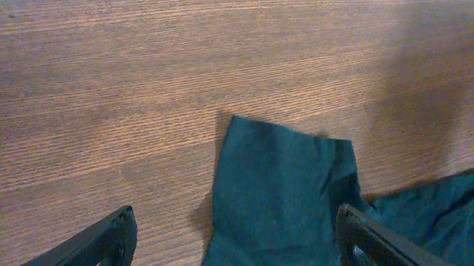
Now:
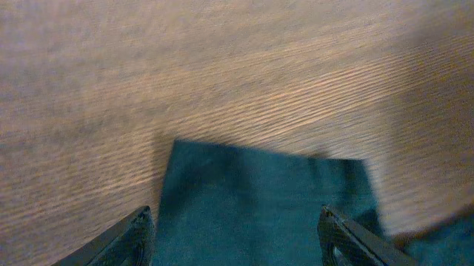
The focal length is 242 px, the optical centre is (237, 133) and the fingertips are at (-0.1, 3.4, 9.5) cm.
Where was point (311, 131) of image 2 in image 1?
[317, 119]
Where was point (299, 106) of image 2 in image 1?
[311, 102]
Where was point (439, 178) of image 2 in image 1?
[400, 161]
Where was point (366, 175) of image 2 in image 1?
[351, 151]
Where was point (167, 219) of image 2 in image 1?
[223, 165]
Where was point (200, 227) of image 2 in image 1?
[243, 172]
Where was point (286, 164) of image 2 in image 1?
[300, 139]
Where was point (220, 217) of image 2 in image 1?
[256, 167]
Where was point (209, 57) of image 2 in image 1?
[253, 63]
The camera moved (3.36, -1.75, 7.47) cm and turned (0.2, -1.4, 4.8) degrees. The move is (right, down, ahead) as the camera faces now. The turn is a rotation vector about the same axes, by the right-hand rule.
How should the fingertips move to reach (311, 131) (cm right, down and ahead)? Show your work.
Same point in image 1: (317, 119)
Lens distortion: small
Corrected for the turn = (317, 119) rotated by (-0.2, 1.4, -4.8) degrees = (322, 113)
Shift in y = 113 - 131 = -18 px
Pixels from centre = 113 - 133 = -20 px
Depth = (focal length * move down - pixels from centre * move ahead) / shift = (242 * (-1.75) - (-20) * 7.47) / (-18) = (-423.5 - (-149.4)) / (-18) = -274.1 / (-18) = 15.2 cm
Right of the camera = (x - centre x) * depth / focal length = (311 - 237) * 15.2 / 242 = 4.6 cm
Down from the camera = (y - centre y) * depth / focal length = (131 - 133) * 15.2 / 242 = -0.1 cm
From the fingertips = (right, down, depth) - fingertips = (4.6, -0.1, 15.2) - (-0.1, 3.4, 9.5) = (4.7, -3.5, 5.7) cm
Between the fingers? no
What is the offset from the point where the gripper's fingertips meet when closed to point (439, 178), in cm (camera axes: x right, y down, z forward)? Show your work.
Same point in image 1: (400, 161)
Lens distortion: small
Corrected for the turn = (400, 161) rotated by (-0.2, 1.4, -4.8) degrees = (411, 148)
Shift in y = 148 - 178 = -30 px
Pixels from centre = 148 - 133 = 15 px
Depth = (focal length * move down - pixels from centre * move ahead) / shift = (242 * (-1.75) - 15 * 7.47) / (-30) = (-423.5 - 112.05) / (-30) = -535.55 / (-30) = 17.9 cm
Right of the camera: about 15.2 cm
Down from the camera: about 3.4 cm
From the fingertips = (right, down, depth) - fingertips = (15.2, 3.4, 17.9) - (-0.1, 3.4, 9.5) = (15.3, 0.0, 8.4) cm
Between the fingers? no
